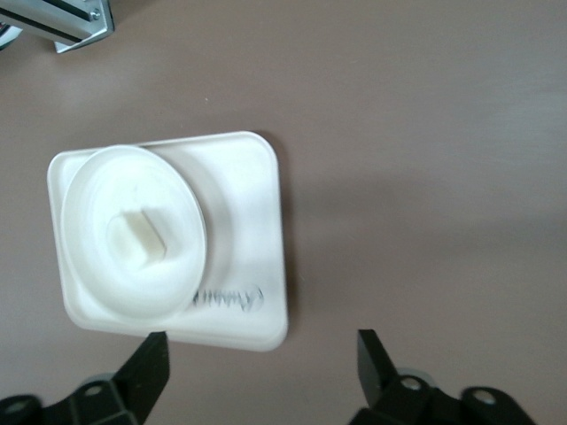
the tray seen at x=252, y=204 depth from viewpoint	0.345 m
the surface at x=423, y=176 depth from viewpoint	0.293 m
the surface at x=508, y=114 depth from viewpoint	0.266 m
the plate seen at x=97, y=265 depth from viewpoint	0.428 m
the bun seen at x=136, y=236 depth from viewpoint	0.363 m
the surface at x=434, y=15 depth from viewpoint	0.274 m
